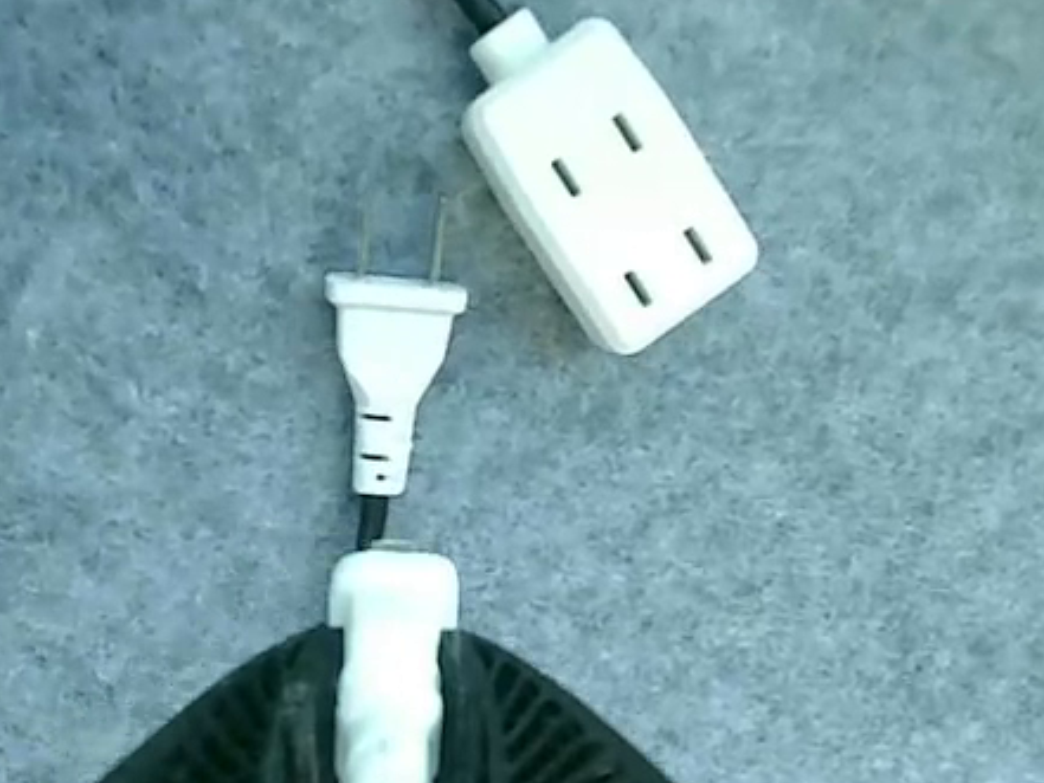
Operator: The white twin outlet socket width? Use a full sentence.
Robot: A gripper closing on the white twin outlet socket needs an opening of about 3.1cm.
Operator: Can you estimate how long the white twin outlet socket is? Use a full sentence.
Robot: The object referred to as the white twin outlet socket is roughly 5.0cm long.
Operator: what is distance of the white two-prong plug to the camera
Use a full sentence.
Robot: The white two-prong plug appears at a camera distance of 18.5cm.
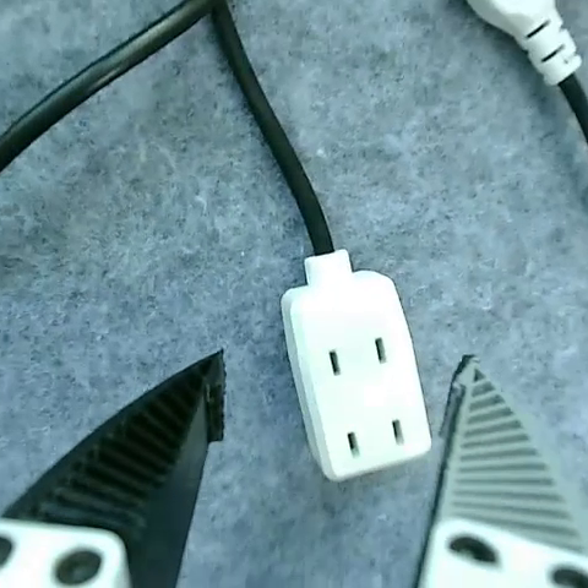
Operator: The white outlet socket width? Use a full sentence.
Robot: A gripper closing on the white outlet socket needs an opening of about 3.3cm.
Operator: Can you estimate how long the white outlet socket is? Use a full sentence.
Robot: The object referred to as the white outlet socket is roughly 5.9cm long.
Operator: what is distance of the white outlet socket to the camera
Use a full sentence.
Robot: The white outlet socket appears at a camera distance of 14.4cm.
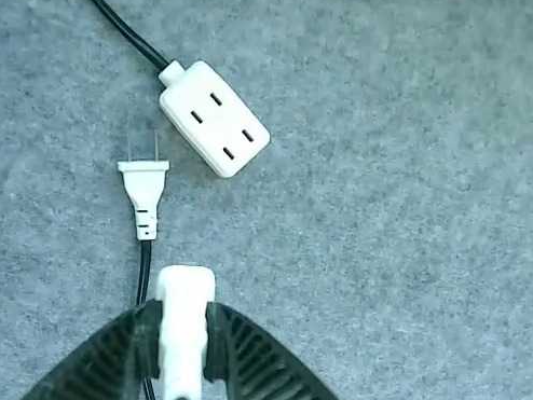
Operator: what is distance of the loose two-prong plug to the camera
Use a full sentence.
Robot: The loose two-prong plug appears at a camera distance of 23.1cm.
